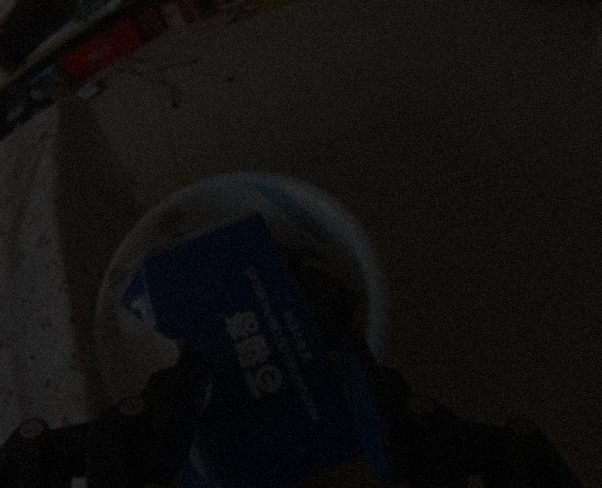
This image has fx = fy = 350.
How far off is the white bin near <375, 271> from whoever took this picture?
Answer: 18.8 centimeters
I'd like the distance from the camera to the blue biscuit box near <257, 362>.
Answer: 10.4 centimeters
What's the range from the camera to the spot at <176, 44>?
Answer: 91.5 centimeters
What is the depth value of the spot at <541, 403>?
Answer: 38.9 centimeters
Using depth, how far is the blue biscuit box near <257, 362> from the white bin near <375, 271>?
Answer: 10.1 centimeters
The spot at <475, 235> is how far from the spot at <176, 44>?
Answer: 97.4 centimeters
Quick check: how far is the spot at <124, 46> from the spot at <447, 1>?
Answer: 105.6 centimeters
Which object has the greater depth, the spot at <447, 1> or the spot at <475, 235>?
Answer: The spot at <447, 1>
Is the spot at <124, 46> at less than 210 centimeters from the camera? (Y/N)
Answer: Y
